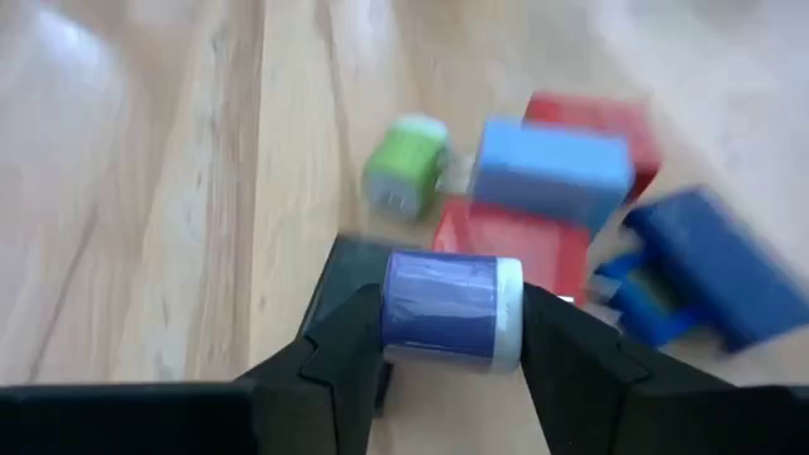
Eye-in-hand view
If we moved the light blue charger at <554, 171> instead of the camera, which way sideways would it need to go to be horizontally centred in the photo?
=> left
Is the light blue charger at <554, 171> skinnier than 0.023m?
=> no
